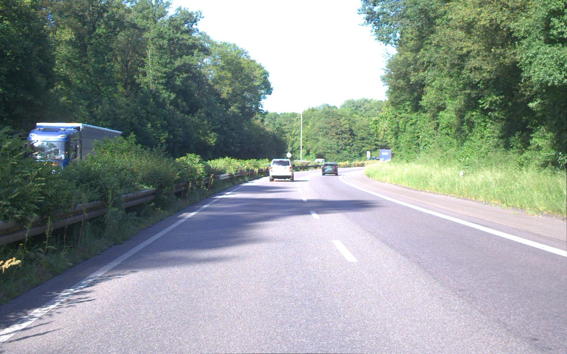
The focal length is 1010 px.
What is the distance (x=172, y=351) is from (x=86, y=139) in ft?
162

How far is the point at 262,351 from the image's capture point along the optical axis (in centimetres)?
830

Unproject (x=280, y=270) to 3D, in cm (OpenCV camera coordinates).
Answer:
(-1, 136, 1437)

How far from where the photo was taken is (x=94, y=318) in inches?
388

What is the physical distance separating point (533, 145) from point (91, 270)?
36.9 metres

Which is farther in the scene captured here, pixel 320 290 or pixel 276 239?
pixel 276 239

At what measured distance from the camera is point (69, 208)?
1496cm

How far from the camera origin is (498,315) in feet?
33.3

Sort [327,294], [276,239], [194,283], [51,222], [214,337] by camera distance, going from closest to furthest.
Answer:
[214,337]
[327,294]
[194,283]
[51,222]
[276,239]

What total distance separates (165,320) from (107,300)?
1.67m

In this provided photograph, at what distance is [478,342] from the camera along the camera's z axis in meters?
8.73

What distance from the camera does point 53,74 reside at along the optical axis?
74.3 metres

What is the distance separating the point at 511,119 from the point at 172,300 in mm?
44452

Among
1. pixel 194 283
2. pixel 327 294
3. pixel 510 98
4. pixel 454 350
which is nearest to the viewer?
pixel 454 350

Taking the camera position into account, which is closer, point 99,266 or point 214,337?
point 214,337

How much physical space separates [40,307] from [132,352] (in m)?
2.62

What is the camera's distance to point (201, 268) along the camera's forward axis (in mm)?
14419

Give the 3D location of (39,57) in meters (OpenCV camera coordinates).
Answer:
(-16.86, -8.02, 70.44)

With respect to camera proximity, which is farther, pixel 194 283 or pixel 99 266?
pixel 99 266

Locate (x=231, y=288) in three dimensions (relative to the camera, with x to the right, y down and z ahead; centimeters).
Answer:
(-61, 138, 1216)

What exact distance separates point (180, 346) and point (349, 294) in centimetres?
373

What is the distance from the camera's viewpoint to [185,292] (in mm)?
11815

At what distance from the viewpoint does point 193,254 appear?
16.6m
